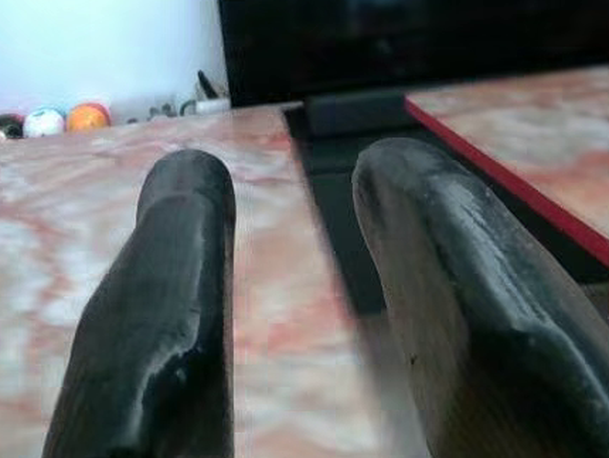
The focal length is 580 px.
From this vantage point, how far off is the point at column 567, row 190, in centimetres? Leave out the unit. 50.8
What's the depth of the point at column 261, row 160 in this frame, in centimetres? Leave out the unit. 62.6
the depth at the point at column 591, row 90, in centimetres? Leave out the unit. 81.4
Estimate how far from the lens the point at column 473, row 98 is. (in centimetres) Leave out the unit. 84.1
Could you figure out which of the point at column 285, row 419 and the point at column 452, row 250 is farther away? point at column 285, row 419
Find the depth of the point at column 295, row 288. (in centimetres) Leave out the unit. 37.7
